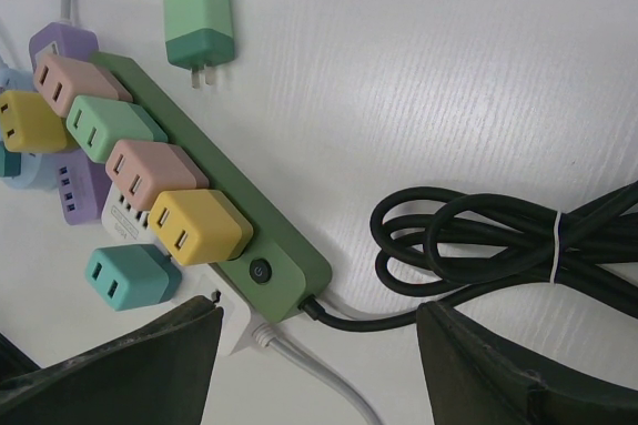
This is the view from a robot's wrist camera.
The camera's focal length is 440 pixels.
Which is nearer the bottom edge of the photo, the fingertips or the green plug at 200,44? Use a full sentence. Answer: The fingertips are closer to the bottom edge than the green plug at 200,44.
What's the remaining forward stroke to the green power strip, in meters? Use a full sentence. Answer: Depth-wise, along the approach, the green power strip lies in front of the fingers by 0.085 metres.
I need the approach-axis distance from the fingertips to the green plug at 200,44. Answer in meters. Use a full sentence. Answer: The remaining forward travel before the fingers are even with the green plug at 200,44 is 0.192 metres.
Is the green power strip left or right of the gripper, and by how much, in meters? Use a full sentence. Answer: Seen from the wrist camera, the green power strip is offset from the fingertips by 0.025 metres to the left.
